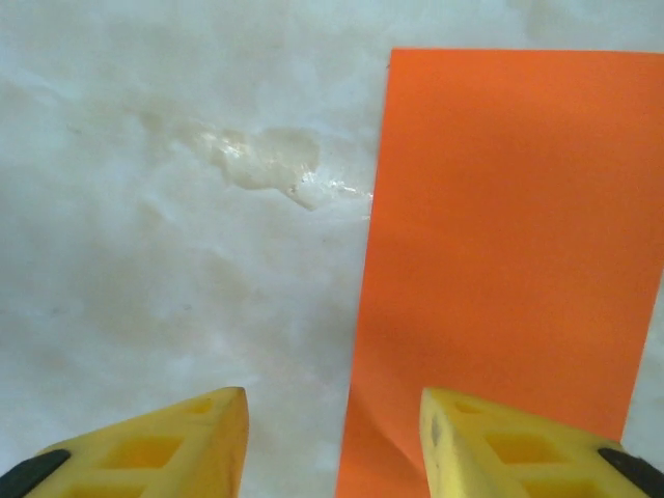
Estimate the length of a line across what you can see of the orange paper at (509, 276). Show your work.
Physical size ≈ 10.0 cm
Endpoints: (366, 259), (655, 295)
Size in pixels = √((655 − 366)² + (295 − 259)²) = 291 px
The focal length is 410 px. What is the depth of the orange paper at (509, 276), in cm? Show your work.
Distance = focal length × physical size ÷ size in pixels = 410 × 10.0 ÷ 291 = 14.1 cm
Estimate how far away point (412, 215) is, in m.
0.150
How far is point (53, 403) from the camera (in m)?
0.194
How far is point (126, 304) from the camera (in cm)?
17.8
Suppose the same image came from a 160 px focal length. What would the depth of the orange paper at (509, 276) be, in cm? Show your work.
Distance = focal length × physical size ÷ size in pixels = 160 × 10.0 ÷ 291 = 5.5 cm
